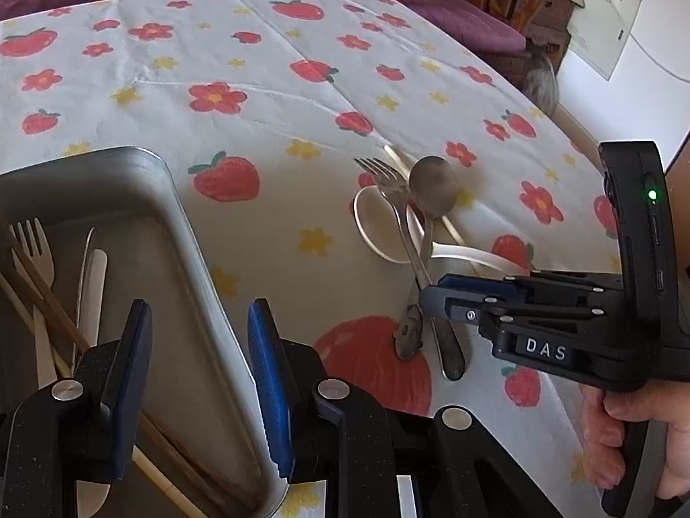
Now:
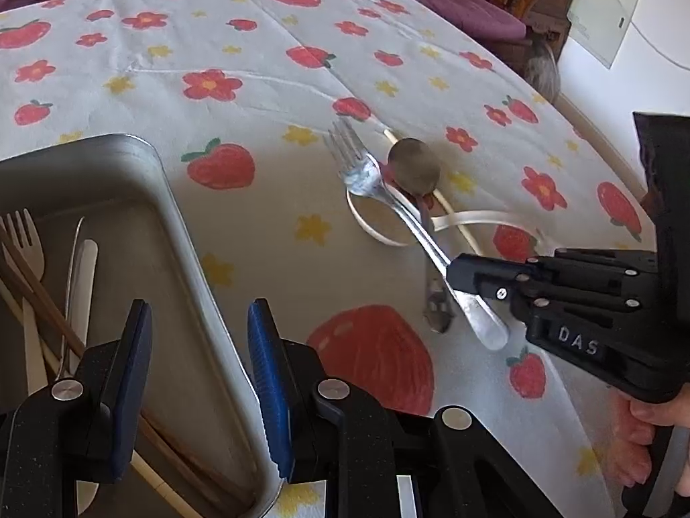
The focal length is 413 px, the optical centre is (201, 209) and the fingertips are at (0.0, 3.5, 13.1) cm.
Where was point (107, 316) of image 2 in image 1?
[114, 321]
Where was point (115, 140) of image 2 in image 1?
[124, 153]
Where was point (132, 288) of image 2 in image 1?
[141, 298]
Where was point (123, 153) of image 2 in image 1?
[132, 166]
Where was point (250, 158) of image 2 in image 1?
[255, 171]
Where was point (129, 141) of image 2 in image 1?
[138, 154]
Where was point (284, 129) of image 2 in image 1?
[287, 142]
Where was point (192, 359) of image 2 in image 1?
[199, 367]
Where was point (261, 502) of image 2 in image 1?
[266, 506]
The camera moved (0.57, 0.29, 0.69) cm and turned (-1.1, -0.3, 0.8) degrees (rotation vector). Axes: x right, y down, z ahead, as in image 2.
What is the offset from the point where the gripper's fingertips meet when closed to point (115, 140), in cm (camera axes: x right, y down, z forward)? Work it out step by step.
Same point in image 1: (124, 153)
Lens distortion: too large to triangulate
Estimated depth ≈ 23.2 cm
Right of the camera ≈ -5.0 cm
Down from the camera ≈ -3.9 cm
From the fingertips = (right, down, depth) - fingertips = (-5.0, -3.9, 23.2) - (0.0, 3.5, 13.1) = (-5.0, -7.4, 10.1) cm
Between the fingers? no
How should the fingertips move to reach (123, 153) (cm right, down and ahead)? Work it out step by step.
Same point in image 1: (132, 166)
Lens distortion: too large to triangulate
Estimated depth ≈ 23.9 cm
Right of the camera = (x - centre x) * depth / focal length = (123 - 201) * 23.9 / 413 = -4.5 cm
Down from the camera = (y - centre y) * depth / focal length = (153 - 209) * 23.9 / 413 = -3.2 cm
From the fingertips = (right, down, depth) - fingertips = (-4.5, -3.2, 23.9) - (0.0, 3.5, 13.1) = (-4.5, -6.7, 10.8) cm
Between the fingers? no
